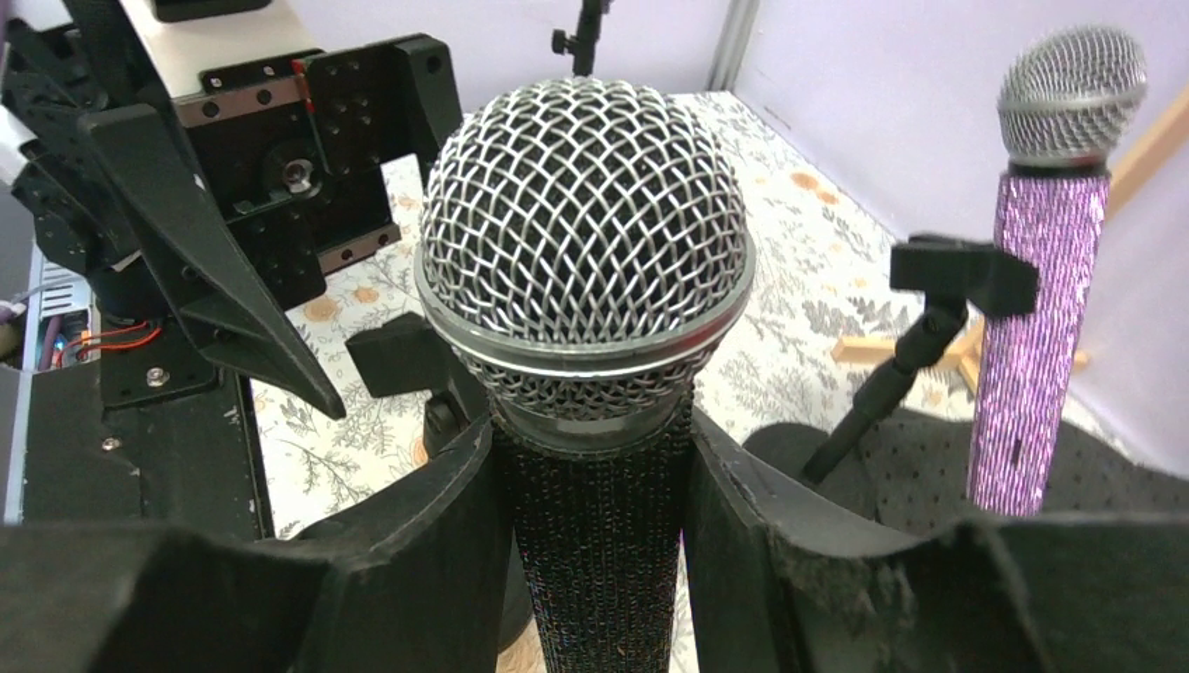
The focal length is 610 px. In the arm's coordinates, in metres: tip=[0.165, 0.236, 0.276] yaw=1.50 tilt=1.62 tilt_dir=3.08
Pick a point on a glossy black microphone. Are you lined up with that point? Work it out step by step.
Glossy black microphone: pixel (588, 253)
Where the gripper would land if lowered vertically: (597, 417)
Error right in the image ≈ -0.011 m
Error up in the image ≈ -0.027 m (as if seen from straight overhead; perspective puts the point's pixel above the landing spot)
Image right, in the arm's axes = (cos(yaw), sin(yaw)) = (cos(1.50), sin(1.50)) = (0.071, 0.997)
Image up, in the arm's axes = (-sin(yaw), cos(yaw)) = (-0.997, 0.071)
Move = error right × image right + error up × image up = -0.011 × (0.071, 0.997) + (-0.027) × (-0.997, 0.071) = (0.026, -0.013) m
Goal = tip + move = (0.165, 0.236) + (0.026, -0.013) = (0.191, 0.223) m
Distance to move = √(0.026² + (-0.013)²) = 0.029 m
Lined up (within 0.02 m)? 0.029 ≥ 0.02, so no
